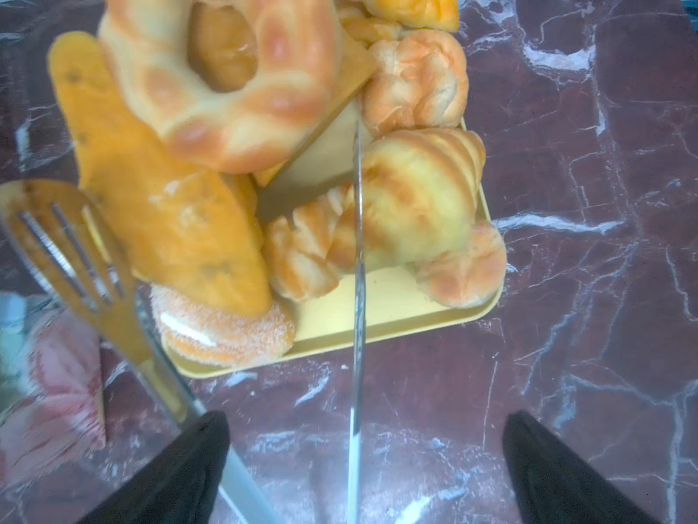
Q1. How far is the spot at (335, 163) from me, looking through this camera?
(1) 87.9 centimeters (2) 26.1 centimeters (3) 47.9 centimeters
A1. 2

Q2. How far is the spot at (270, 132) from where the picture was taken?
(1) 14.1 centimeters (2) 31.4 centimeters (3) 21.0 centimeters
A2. 1

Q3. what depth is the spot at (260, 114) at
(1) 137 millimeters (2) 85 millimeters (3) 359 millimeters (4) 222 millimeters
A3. 1

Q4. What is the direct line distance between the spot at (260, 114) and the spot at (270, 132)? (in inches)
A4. 0.3 inches

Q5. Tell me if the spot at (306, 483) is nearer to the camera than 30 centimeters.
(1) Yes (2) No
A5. 1

